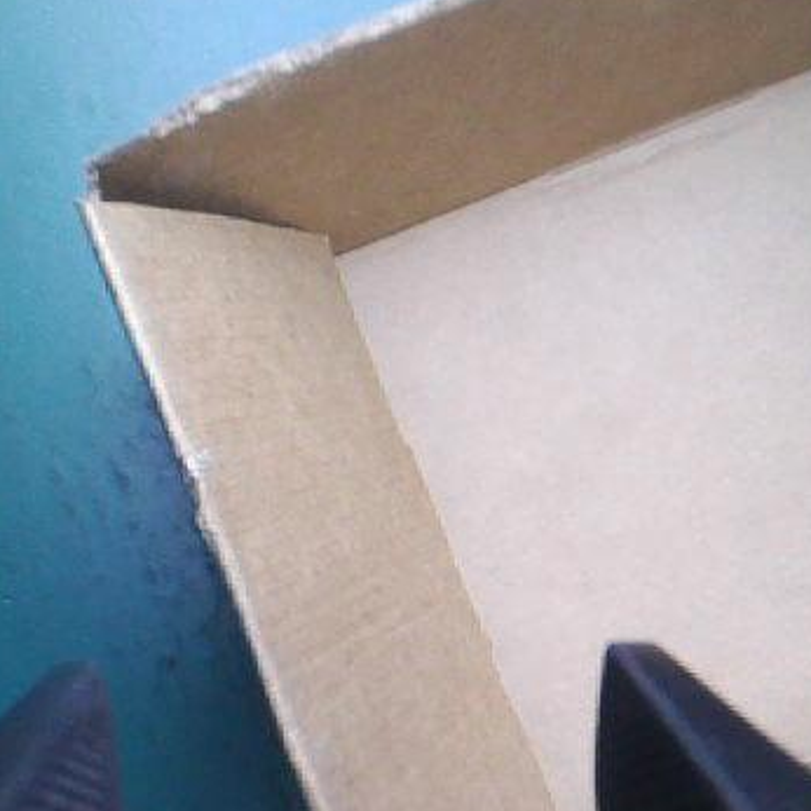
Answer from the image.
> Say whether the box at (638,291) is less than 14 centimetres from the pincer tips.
No.
